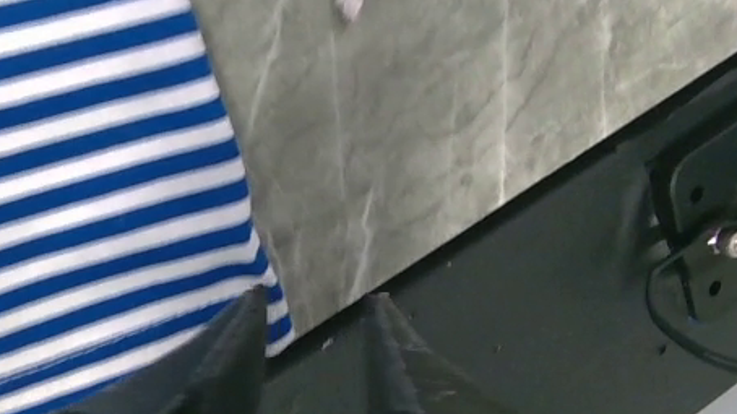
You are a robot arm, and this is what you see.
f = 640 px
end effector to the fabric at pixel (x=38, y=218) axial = 1 centimeter.
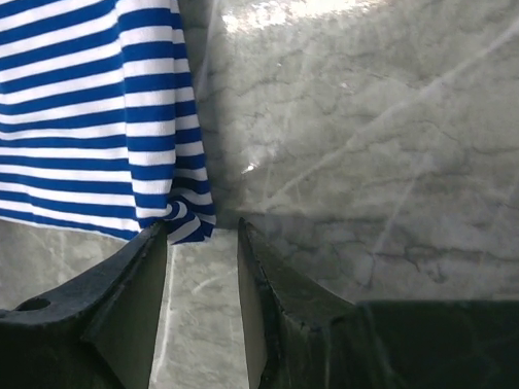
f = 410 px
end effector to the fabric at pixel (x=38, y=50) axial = 6 centimeters.
